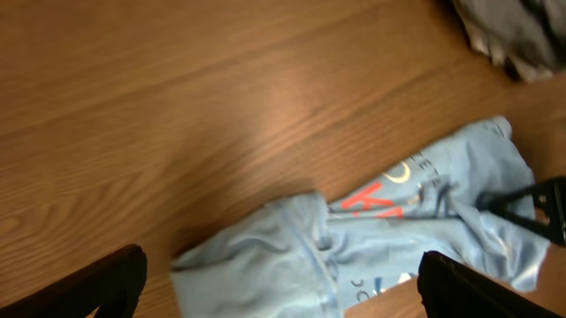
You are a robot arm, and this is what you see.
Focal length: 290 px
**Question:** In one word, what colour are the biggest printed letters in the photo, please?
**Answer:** Red

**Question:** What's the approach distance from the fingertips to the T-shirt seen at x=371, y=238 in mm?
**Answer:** 200 mm

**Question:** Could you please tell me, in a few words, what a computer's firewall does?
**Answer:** Filters network traffic

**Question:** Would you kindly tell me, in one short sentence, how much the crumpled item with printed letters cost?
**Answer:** I'm sorry, but I can't tell its price from the photo.

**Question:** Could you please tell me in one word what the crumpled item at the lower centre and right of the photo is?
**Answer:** Cloth

